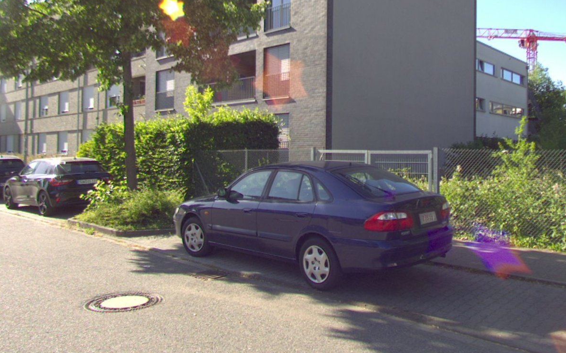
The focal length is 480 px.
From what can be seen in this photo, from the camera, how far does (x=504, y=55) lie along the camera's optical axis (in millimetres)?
37697

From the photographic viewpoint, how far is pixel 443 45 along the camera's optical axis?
2503 cm

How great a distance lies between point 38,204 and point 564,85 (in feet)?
154

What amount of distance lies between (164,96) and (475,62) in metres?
18.5

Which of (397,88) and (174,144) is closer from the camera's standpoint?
(174,144)

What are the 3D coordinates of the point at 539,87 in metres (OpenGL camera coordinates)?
(25.99, 8.74, -45.51)

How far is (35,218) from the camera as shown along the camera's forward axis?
12.2 metres

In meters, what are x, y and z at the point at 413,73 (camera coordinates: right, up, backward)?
(6.51, 4.99, -22.88)

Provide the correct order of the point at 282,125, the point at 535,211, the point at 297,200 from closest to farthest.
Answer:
the point at 297,200
the point at 535,211
the point at 282,125

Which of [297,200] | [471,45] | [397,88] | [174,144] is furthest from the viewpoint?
[471,45]

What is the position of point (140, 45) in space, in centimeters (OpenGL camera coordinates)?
(-282, 257, -966)

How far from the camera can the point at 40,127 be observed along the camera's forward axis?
4226 centimetres

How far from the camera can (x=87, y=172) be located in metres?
12.7

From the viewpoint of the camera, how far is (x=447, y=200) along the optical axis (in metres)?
5.63

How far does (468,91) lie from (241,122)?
1725 cm

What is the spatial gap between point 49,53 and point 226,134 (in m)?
5.82

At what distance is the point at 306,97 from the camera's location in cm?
1910

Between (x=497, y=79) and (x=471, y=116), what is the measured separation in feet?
38.3

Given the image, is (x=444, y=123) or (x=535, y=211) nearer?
(x=535, y=211)

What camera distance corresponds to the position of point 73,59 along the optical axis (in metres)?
12.2

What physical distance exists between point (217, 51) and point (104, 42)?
323cm

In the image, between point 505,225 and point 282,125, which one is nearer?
point 505,225

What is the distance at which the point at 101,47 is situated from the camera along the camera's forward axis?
36.1 ft
